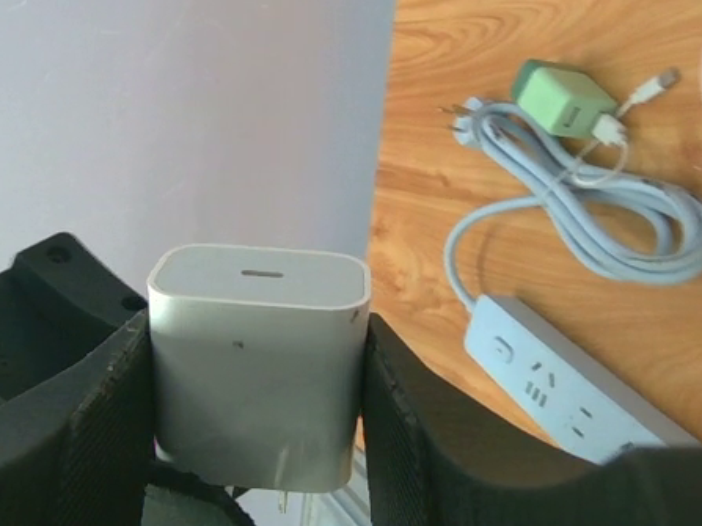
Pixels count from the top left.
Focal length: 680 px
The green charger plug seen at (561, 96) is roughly 5.3 cm across.
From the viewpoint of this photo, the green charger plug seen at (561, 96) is 36.5 cm away.
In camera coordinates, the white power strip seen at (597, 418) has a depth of 34.6 cm.
